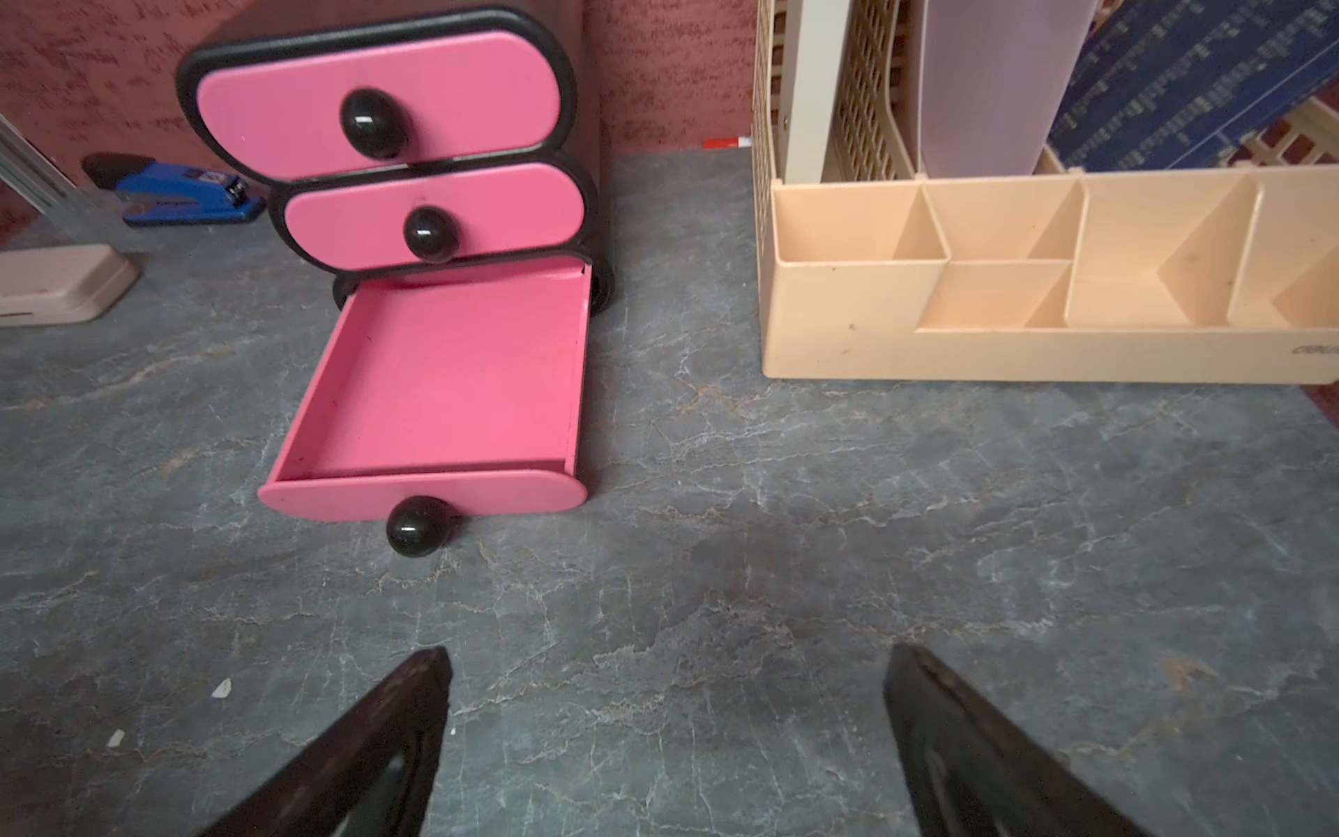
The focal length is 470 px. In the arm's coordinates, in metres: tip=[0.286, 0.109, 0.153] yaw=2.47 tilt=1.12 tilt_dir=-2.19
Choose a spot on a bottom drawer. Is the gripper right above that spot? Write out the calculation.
Bottom drawer: at (448, 377)
Going straight down, the gripper lands at: (697, 742)
Offset right in the image ~ -0.165 m
Offset up in the image ~ 0.197 m
Image right, in the arm's axes = (cos(yaw), sin(yaw)) = (cos(2.47), sin(2.47)) = (-0.783, 0.622)
Image up, in the arm's axes = (-sin(yaw), cos(yaw)) = (-0.622, -0.783)
Move = offset right * image right + offset up * image up = -0.165 * (-0.783, 0.622) + 0.197 * (-0.622, -0.783) = (0.007, -0.257) m
Target = tip + move = (0.286, 0.109) + (0.007, -0.257) = (0.293, -0.148) m
Length of the move = sqrt(0.007**2 + (-0.257)**2) = 0.257 m
Lined up (within 0.02 m)? 0.257 >= 0.02, so no
